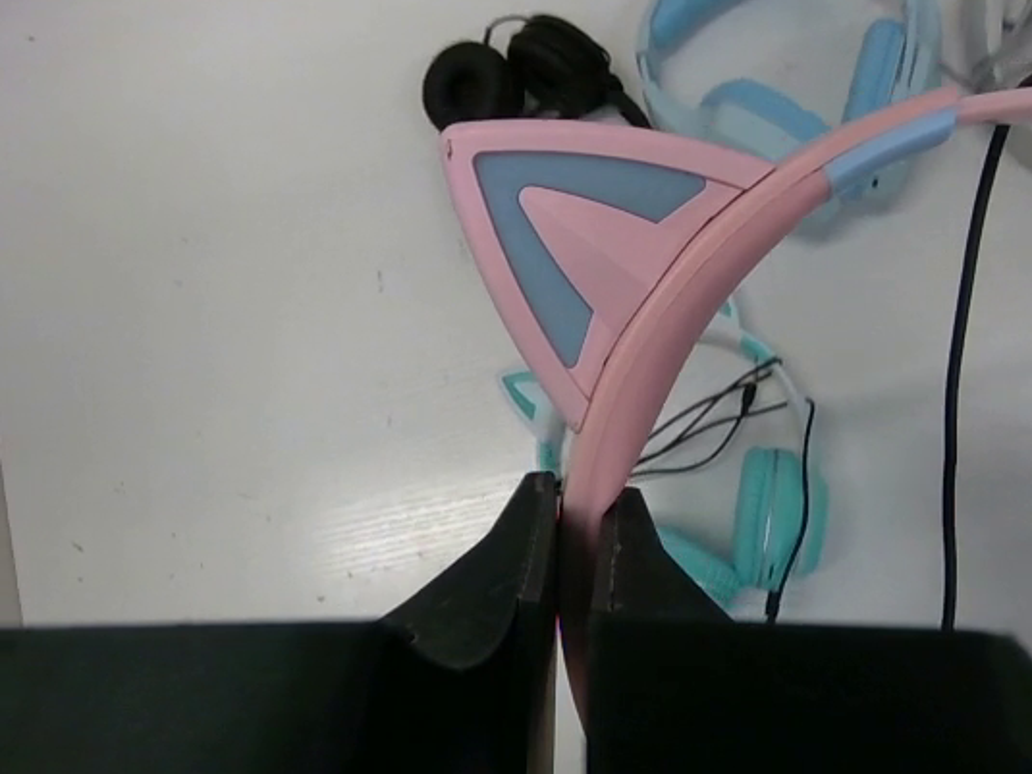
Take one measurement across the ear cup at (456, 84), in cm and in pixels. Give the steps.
Physical span ≈ 6.6 cm
Edge pixels: (422, 90), (512, 75)
Apparent span = √((512 − 422)² + (90 − 75)²) = 91 px
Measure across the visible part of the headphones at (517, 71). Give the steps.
Physical span ≈ 12.8 cm
Edge pixels: (426, 73), (609, 70)
Apparent span = √((609 − 426)² + (73 − 70)²) = 183 px
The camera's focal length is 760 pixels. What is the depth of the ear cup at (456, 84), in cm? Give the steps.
Depth = focal length × physical span / apparent span = 760 × 6.6 / 91 = 55.1 cm
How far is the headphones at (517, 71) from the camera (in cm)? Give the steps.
Depth = focal length × physical span / apparent span = 760 × 12.8 / 183 = 53.2 cm
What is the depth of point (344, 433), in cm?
53.6
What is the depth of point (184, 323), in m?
0.553
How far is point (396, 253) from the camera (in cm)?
55.3
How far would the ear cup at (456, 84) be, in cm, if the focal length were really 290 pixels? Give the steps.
Depth = focal length × physical span / apparent span = 290 × 6.6 / 91 = 21.0 cm
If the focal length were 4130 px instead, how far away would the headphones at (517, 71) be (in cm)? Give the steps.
Depth = focal length × physical span / apparent span = 4130 × 12.8 / 183 = 288.9 cm
